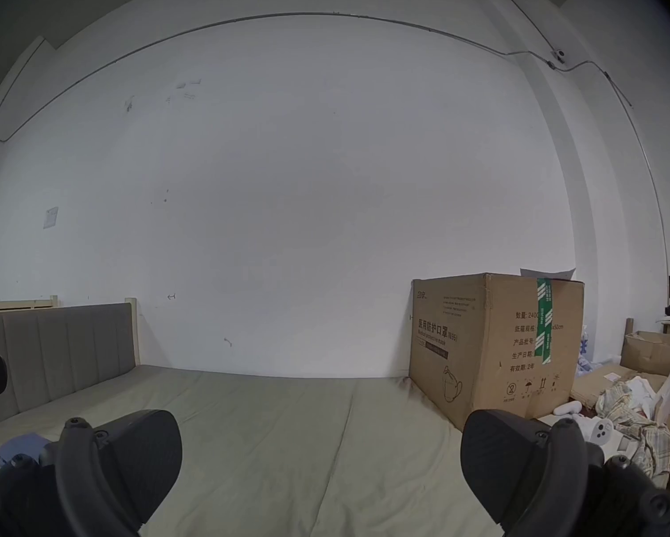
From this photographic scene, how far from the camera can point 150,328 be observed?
1116mm

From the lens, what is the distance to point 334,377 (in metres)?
1.173

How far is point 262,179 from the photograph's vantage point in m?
1.242

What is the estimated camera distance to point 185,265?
45.95 inches

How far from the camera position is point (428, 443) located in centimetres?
56.8

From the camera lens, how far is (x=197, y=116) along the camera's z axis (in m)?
1.253

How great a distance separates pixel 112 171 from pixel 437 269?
2.141 metres

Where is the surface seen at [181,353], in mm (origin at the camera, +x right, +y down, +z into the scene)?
(-814, 438, 1119)

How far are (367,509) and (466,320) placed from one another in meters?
0.606

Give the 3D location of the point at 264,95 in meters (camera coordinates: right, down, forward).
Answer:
(-0.412, -1.086, 1.296)

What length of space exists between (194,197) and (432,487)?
5.082 feet

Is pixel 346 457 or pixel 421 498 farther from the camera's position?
pixel 346 457

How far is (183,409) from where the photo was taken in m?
0.673

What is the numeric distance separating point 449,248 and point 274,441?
1.213 m

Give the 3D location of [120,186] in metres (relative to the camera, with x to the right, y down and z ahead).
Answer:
(-1.350, -0.572, 1.174)

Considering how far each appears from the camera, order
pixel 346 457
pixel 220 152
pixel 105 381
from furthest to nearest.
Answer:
pixel 220 152 > pixel 105 381 > pixel 346 457

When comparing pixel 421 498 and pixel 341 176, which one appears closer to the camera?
pixel 421 498

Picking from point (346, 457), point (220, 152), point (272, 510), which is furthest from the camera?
point (220, 152)

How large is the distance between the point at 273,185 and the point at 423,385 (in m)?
1.205

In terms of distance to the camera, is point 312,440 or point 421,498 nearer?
point 421,498

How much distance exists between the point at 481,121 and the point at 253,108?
4.918 feet

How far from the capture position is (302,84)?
1322 mm

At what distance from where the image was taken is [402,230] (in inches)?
50.02
